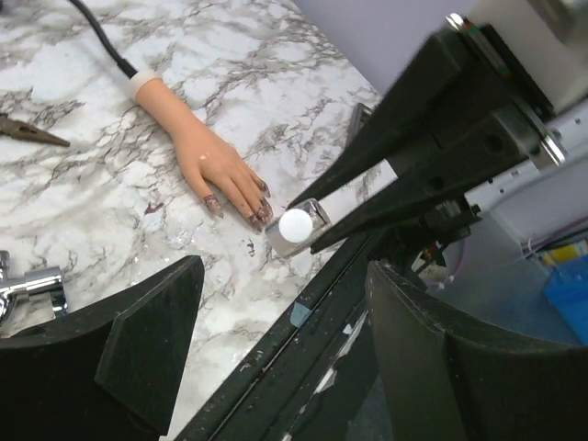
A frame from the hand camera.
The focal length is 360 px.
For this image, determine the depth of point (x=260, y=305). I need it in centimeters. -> about 45.7 cm
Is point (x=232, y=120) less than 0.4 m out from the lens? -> nope
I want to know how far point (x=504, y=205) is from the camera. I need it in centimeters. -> about 79.5 cm
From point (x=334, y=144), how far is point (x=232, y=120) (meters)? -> about 0.194 m
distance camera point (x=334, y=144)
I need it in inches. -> about 26.0 in
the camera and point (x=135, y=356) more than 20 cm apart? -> nope
